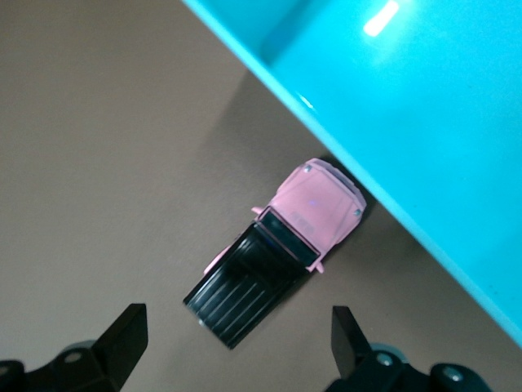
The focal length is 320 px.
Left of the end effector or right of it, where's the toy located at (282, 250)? right
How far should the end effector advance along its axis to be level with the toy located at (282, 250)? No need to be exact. 2 cm
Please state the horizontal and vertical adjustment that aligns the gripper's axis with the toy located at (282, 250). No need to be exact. right 2 cm; up 3 cm
